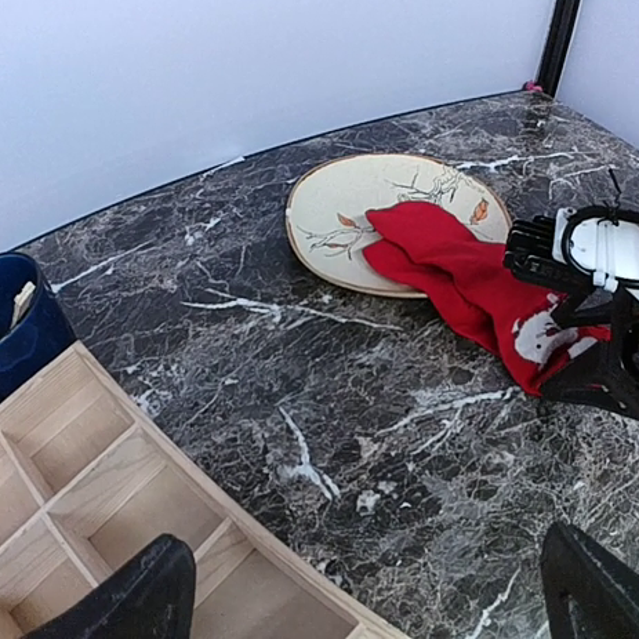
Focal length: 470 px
the depth at the beige plate seen at 329,228? About 40.3 centimeters.
the depth at the wooden compartment tray seen at 25,467? About 22.2 centimeters.
How far to the left or right of where the gripper is pointing is the wooden compartment tray seen at 25,467? Left: 19.9 centimeters.
How big is the sideways gap from the hand to the beige plate seen at 329,228, and which way? Left: 2.8 centimeters.
